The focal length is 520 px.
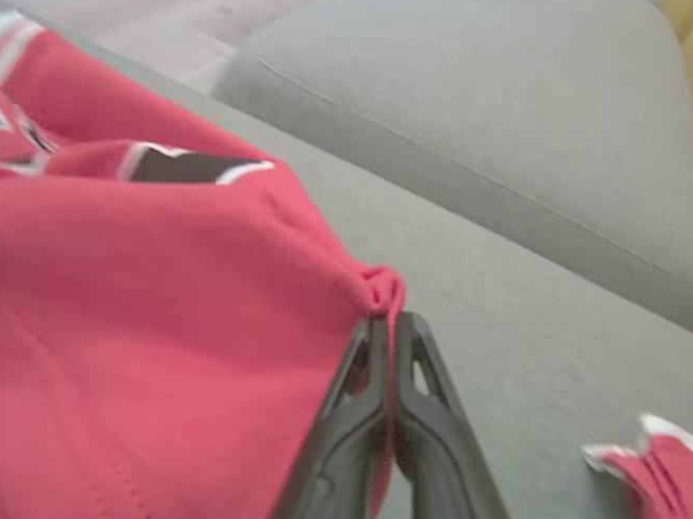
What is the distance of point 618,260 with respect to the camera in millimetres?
465

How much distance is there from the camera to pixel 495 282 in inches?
11.91

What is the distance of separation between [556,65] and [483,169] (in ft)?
0.783

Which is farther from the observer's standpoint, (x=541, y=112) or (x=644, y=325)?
(x=541, y=112)

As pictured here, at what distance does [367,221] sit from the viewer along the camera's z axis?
0.305m

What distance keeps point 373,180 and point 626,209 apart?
0.922 feet

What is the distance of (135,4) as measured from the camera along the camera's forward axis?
4.044 feet

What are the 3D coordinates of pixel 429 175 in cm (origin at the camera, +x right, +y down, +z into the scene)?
(7.8, -7.8, 48.6)

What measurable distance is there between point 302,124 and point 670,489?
42.3 centimetres

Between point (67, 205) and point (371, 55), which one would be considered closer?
point (67, 205)

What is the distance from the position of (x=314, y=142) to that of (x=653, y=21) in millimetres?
925

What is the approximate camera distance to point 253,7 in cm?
139.4

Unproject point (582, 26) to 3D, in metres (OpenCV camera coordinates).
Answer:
(0.353, -0.350, 0.770)

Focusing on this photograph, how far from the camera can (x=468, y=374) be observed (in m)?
0.239

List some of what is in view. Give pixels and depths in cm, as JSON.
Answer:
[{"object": "garment", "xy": [110, 289], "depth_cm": 12.1}]

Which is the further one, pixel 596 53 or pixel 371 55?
pixel 596 53

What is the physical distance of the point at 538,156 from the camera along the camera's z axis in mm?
484

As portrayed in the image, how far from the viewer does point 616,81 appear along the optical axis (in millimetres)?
653
